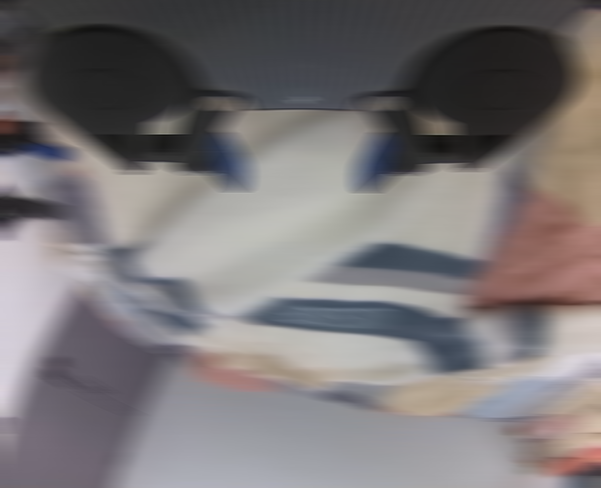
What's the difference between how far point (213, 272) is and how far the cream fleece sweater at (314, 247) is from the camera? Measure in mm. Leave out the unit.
53

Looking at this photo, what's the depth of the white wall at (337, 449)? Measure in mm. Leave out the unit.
1385

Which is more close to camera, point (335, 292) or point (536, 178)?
point (536, 178)

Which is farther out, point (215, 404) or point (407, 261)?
point (215, 404)

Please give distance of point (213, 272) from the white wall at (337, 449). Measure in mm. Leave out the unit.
1634

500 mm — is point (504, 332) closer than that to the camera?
Yes

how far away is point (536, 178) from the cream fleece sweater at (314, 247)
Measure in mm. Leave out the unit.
216

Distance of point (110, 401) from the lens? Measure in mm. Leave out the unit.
1263

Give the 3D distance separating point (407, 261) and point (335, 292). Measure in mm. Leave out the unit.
84

